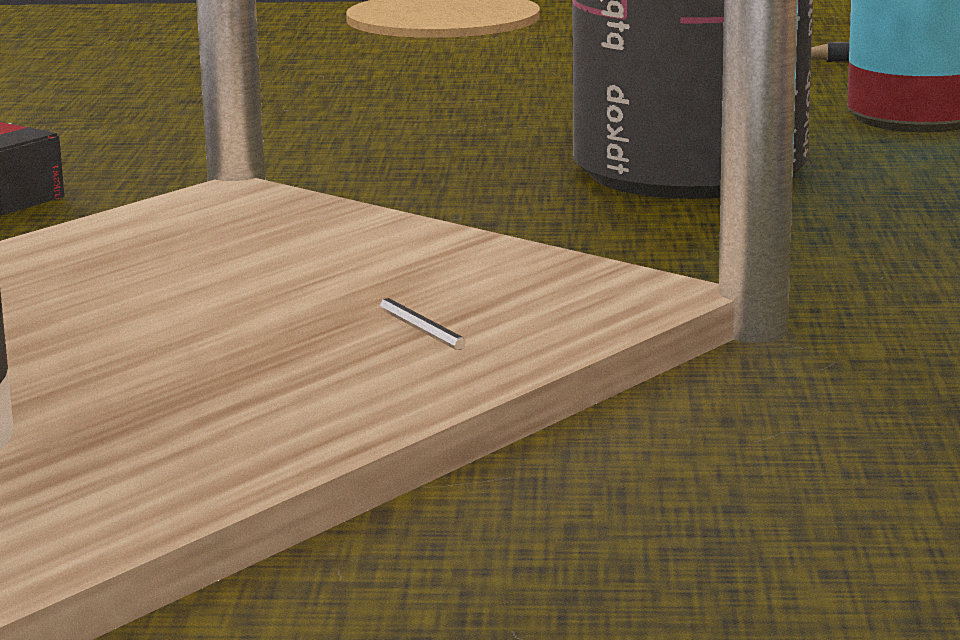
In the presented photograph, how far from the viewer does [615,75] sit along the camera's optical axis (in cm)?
70.1

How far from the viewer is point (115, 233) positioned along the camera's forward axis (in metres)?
0.645

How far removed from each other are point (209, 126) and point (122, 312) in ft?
0.452

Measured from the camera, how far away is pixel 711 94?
69.2 cm

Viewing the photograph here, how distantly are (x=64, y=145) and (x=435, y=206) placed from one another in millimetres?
168

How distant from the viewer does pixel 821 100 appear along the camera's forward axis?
841mm

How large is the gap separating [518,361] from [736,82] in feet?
0.312

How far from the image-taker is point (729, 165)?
1.849ft

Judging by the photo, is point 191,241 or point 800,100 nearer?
point 191,241

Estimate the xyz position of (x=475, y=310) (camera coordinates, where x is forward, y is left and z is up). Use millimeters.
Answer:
(570, 1, 3)

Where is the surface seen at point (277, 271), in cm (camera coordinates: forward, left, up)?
(60.6, 5.8, 1.4)

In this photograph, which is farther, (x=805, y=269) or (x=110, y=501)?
(x=805, y=269)

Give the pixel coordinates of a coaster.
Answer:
(442, 17)

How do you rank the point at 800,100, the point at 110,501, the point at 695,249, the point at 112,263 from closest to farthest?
the point at 110,501
the point at 112,263
the point at 695,249
the point at 800,100

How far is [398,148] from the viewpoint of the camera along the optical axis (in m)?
0.781

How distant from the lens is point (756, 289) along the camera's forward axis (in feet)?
1.871

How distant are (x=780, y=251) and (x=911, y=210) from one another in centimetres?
13.8

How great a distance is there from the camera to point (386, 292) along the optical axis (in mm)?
586
